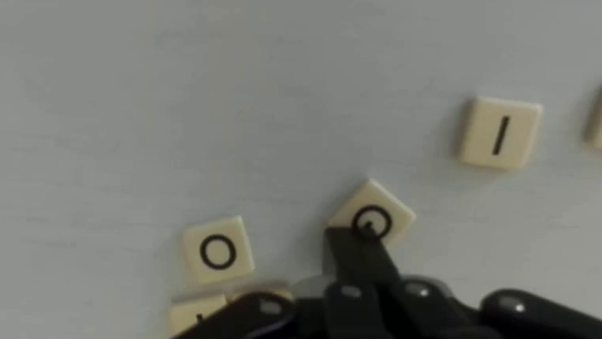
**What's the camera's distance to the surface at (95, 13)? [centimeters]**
15.0cm.

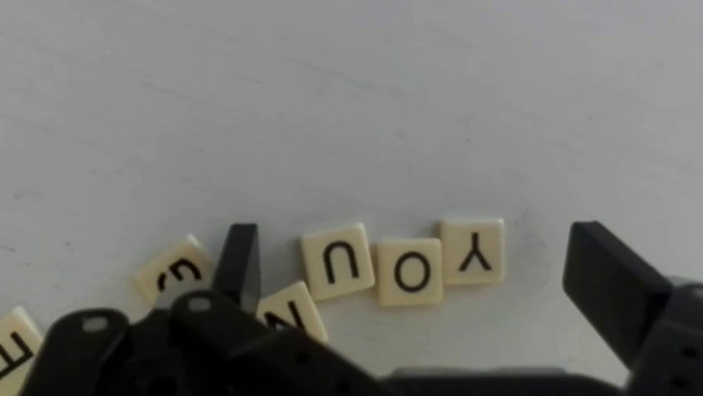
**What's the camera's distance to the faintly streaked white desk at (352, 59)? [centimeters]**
16.1cm.

